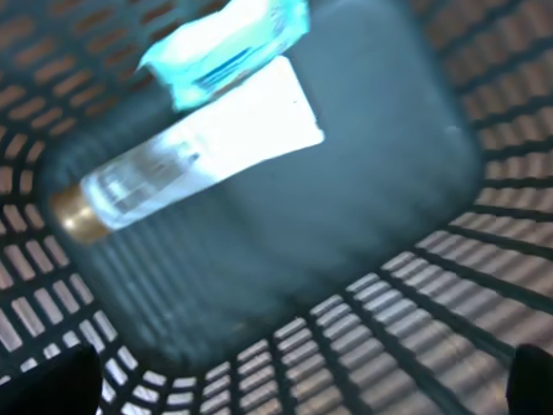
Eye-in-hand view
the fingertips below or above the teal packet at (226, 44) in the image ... below
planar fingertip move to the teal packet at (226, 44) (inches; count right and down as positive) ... (-2.0, -2.4)
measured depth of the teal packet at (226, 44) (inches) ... 11.3
